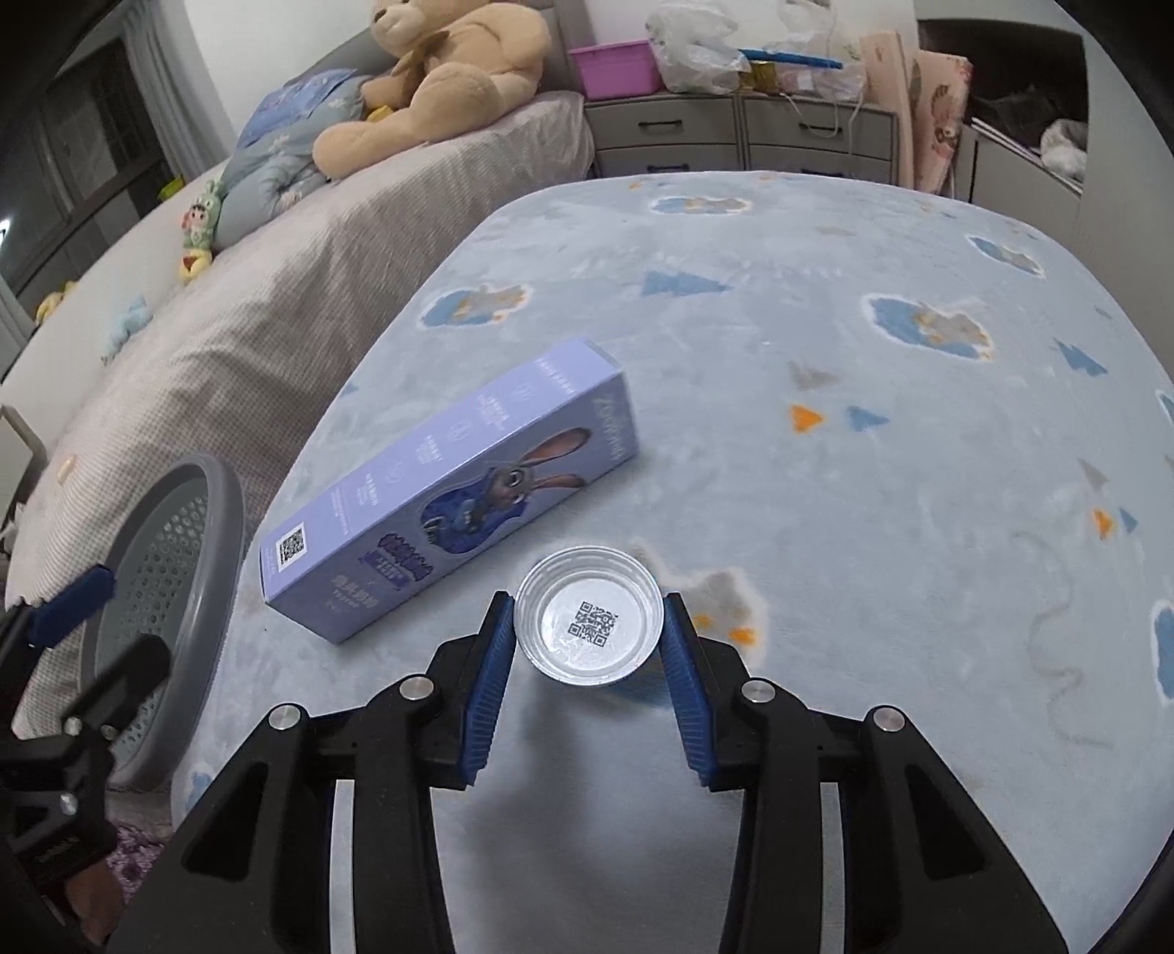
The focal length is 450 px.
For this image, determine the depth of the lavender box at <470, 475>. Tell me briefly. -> Along the camera's viewing axis, the lavender box at <470, 475> is 14.2 cm out.
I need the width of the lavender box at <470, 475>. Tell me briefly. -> A grasp on the lavender box at <470, 475> requires a jaw opening of about 5.1 cm.
